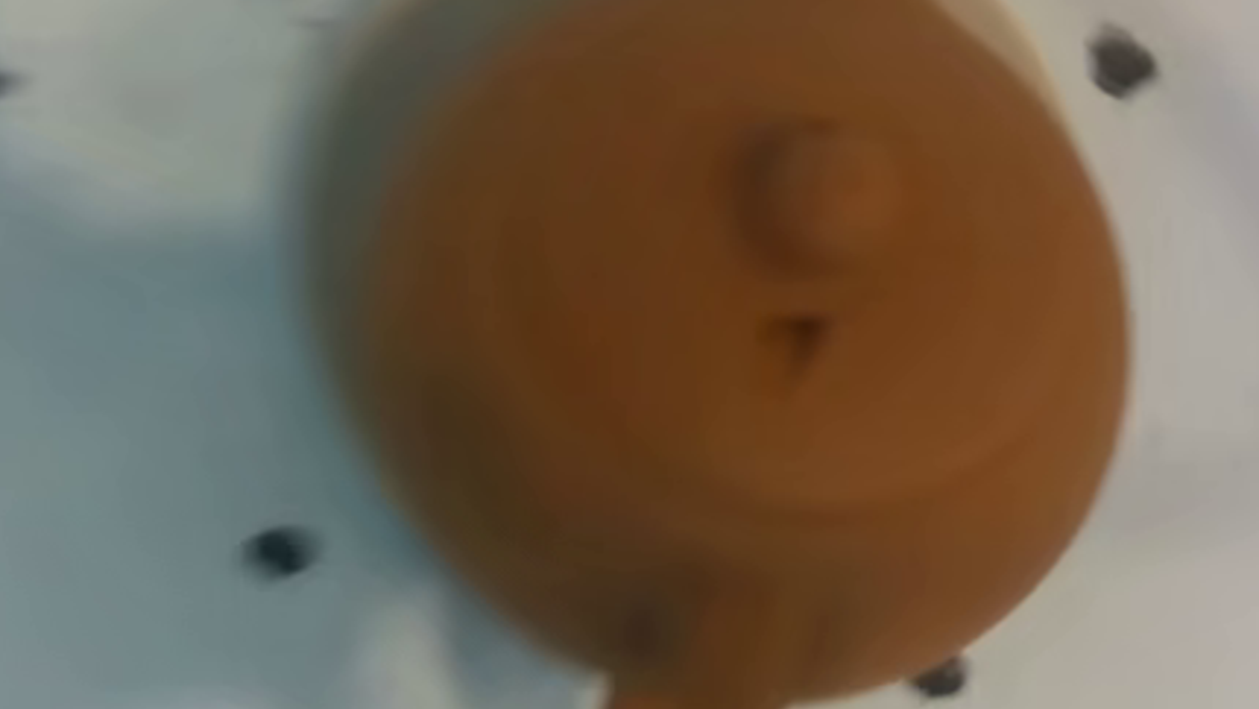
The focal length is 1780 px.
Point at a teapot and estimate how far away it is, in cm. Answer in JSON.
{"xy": [748, 320], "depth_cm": 17.2}
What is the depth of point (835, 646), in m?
0.182
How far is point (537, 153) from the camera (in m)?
0.181
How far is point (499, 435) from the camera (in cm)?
18.3
